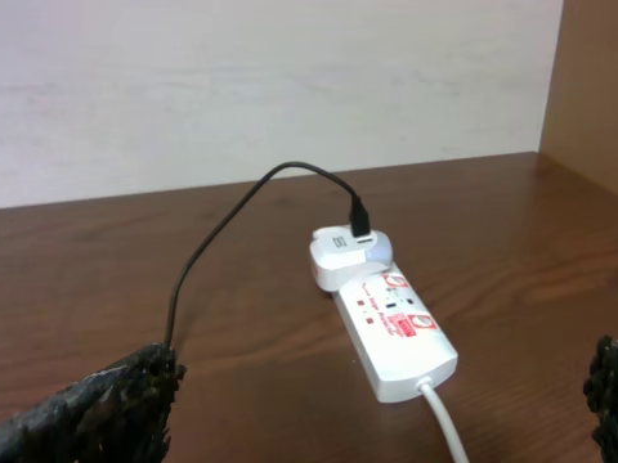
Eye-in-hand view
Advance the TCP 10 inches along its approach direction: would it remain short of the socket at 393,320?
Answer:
no
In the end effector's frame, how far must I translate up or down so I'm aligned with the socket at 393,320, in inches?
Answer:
down 4.8
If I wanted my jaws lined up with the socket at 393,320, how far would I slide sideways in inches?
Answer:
right 0.5
